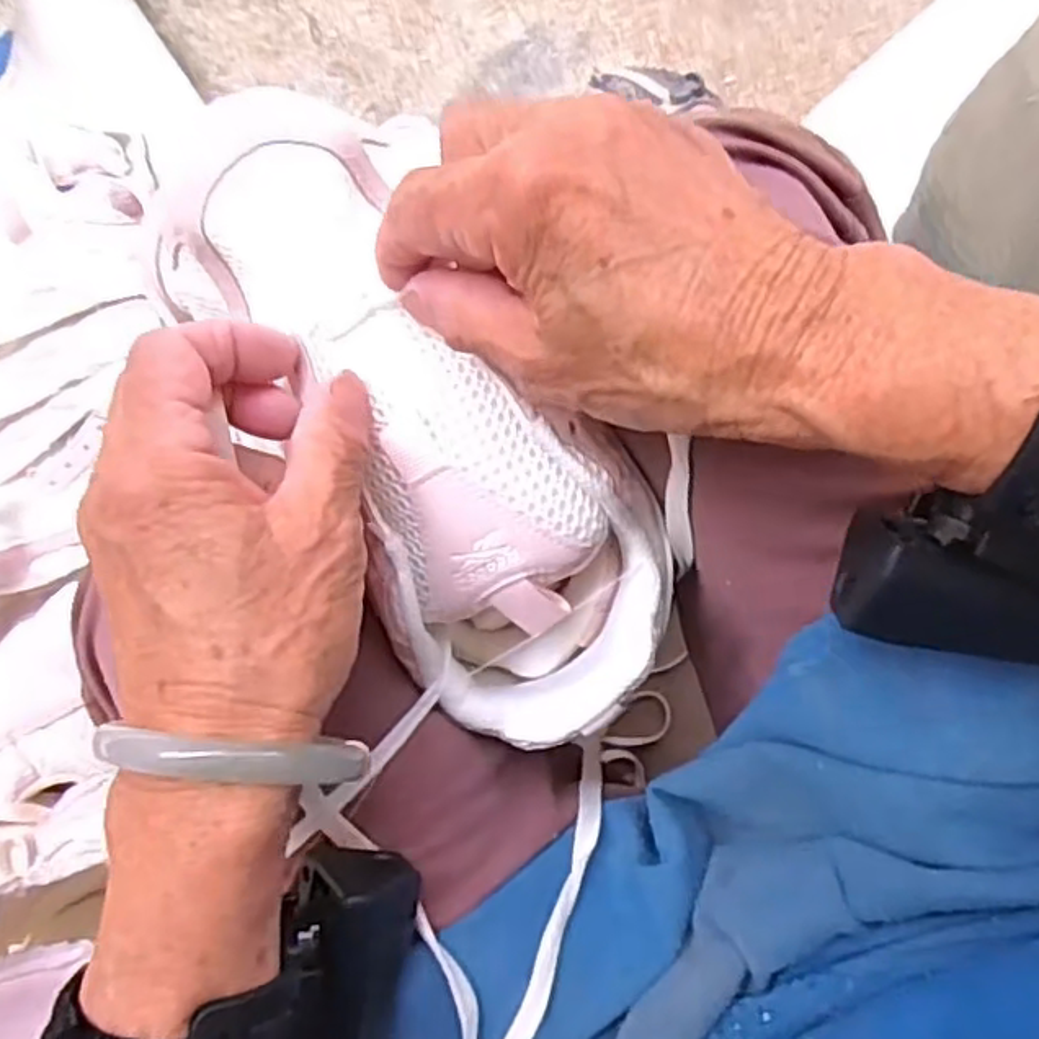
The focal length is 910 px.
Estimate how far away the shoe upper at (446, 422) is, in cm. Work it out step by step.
Endpoints: (216, 100), (623, 704)
Real size: about 23.3 cm
Size in the image = sqrt((623 - 216)^2 + (704 - 100)^2) = 728 px
Distance = focal length * real size / size in the image = 910 * 23.3 / 728 = 29.1 cm
